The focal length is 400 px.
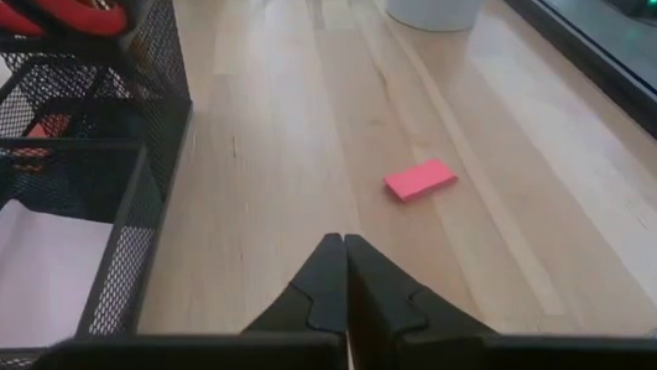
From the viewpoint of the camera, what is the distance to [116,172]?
0.647ft

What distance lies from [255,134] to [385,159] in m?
0.092

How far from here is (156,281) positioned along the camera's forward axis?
0.196 meters

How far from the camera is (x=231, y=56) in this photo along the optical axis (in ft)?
1.180

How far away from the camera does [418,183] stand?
25.6 centimetres

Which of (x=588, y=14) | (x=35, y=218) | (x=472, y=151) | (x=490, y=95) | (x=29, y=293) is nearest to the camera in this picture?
(x=29, y=293)

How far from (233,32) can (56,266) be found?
282 mm

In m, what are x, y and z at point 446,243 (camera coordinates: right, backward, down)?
(0.066, -0.231, 0.033)

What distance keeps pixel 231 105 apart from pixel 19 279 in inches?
7.17

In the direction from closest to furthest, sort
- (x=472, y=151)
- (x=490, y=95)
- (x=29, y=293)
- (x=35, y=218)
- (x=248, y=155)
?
(x=29, y=293) → (x=35, y=218) → (x=248, y=155) → (x=472, y=151) → (x=490, y=95)

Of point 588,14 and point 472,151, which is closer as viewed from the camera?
point 472,151

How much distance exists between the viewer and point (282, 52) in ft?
1.215

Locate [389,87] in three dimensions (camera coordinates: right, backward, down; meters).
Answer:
(0.050, -0.344, -0.081)

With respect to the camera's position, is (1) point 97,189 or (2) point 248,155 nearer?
(1) point 97,189

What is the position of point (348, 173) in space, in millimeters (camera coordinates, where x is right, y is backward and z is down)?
(12, -265, -7)

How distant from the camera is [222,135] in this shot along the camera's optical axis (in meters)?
0.282

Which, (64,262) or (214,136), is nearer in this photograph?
(64,262)

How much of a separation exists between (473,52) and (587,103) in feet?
0.356

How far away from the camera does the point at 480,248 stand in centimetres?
23.1

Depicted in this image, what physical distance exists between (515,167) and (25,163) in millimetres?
294

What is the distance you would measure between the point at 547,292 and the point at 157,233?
0.681 ft

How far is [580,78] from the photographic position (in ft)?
1.245

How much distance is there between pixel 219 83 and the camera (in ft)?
1.074
